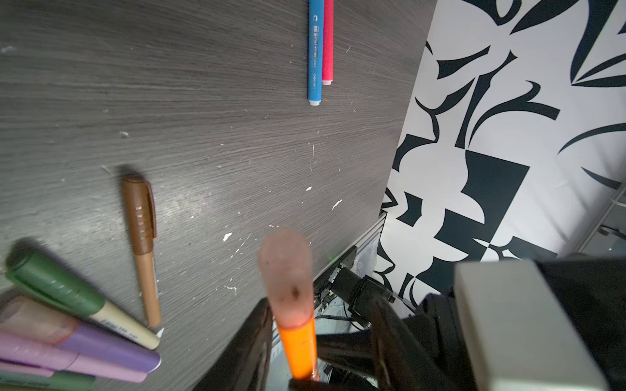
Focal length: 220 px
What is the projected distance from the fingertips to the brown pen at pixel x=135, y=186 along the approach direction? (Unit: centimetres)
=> Around 7.2 centimetres.
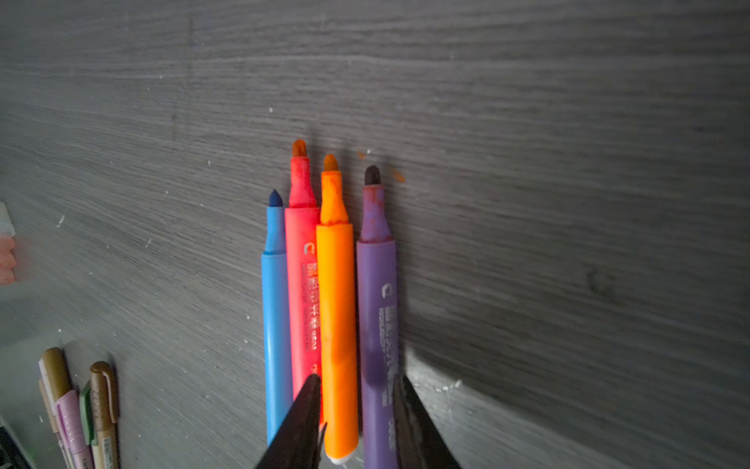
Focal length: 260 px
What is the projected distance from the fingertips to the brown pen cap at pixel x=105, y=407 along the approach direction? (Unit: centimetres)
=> Around 8.2 centimetres.
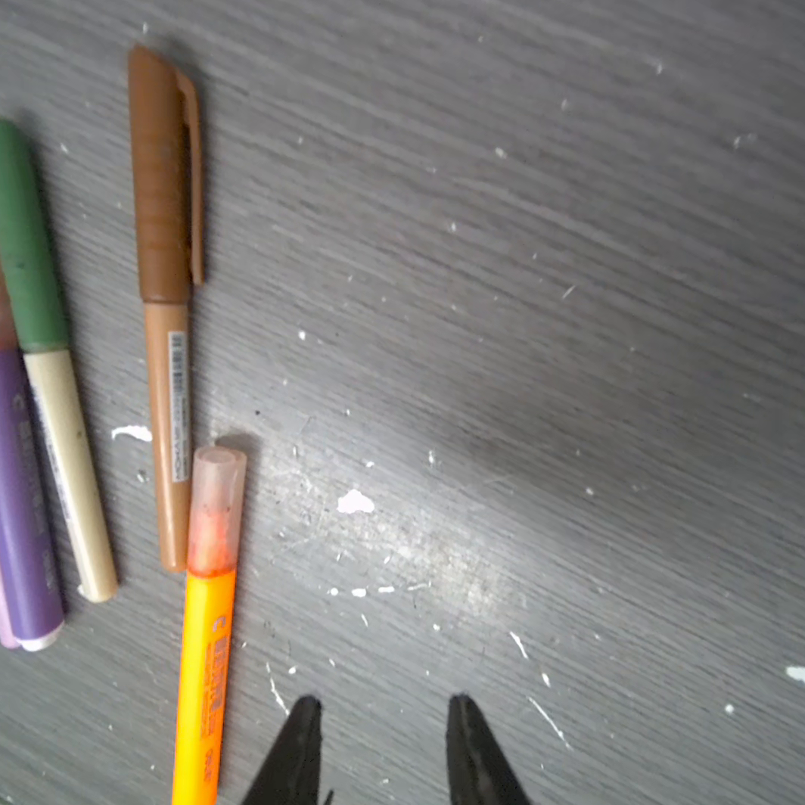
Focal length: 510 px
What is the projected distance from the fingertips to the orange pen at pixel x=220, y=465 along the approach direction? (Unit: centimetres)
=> Around 6.4 centimetres.
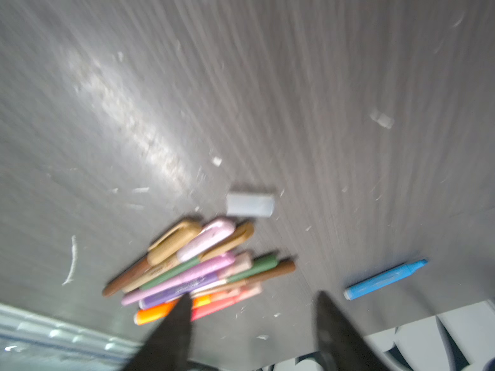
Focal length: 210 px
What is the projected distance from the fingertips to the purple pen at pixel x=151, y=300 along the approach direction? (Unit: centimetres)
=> Around 8.8 centimetres.
